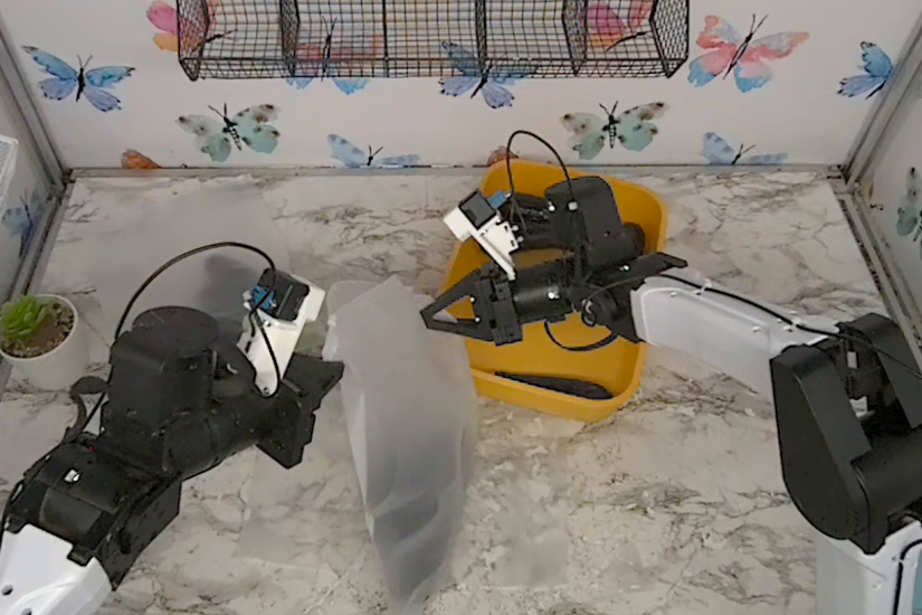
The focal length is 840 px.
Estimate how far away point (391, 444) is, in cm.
78.2
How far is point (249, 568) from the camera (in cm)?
87.5
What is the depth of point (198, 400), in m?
0.574
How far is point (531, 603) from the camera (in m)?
0.852
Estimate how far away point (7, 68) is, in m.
1.096
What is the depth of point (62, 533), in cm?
49.9
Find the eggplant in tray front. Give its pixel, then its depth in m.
(592, 391), 0.961 m
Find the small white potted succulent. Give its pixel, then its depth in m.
(30, 334), 0.947 m
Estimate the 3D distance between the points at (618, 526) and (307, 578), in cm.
33.4
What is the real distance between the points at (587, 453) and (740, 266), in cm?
35.7
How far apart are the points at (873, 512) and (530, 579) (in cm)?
41.3
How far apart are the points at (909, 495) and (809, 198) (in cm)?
75.0
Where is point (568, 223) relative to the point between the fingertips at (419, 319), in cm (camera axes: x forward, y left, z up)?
-6.6, -14.0, 9.6
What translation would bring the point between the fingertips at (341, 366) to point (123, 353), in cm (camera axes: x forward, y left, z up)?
-20.3, 12.1, 3.5
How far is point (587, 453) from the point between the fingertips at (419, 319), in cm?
26.6
